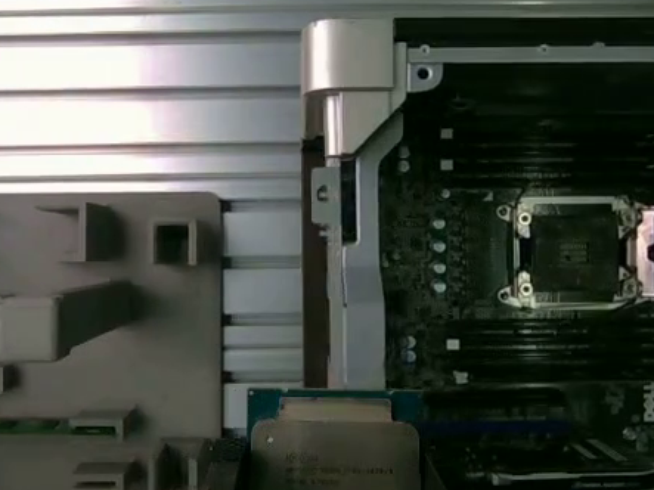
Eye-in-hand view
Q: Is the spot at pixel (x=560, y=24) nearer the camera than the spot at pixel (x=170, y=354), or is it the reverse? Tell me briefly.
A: Looks like the spot at pixel (x=560, y=24).
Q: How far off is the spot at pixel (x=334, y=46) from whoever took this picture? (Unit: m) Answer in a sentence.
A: That's 0.240 meters.
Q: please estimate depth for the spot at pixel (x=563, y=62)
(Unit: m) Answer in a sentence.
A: Its depth is about 0.246 meters.
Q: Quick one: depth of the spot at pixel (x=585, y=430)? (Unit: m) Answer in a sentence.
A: It's about 0.392 meters away.
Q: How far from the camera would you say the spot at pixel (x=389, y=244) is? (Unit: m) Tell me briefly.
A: About 0.391 meters.
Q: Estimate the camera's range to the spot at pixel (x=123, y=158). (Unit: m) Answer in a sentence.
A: That's 0.404 meters.
